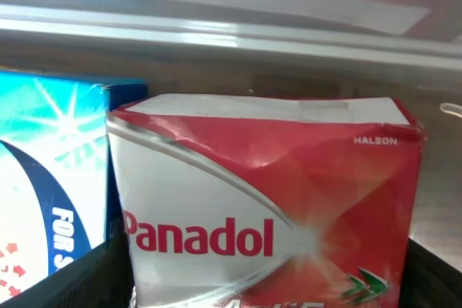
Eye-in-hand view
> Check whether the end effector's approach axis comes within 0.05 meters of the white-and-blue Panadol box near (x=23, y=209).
no
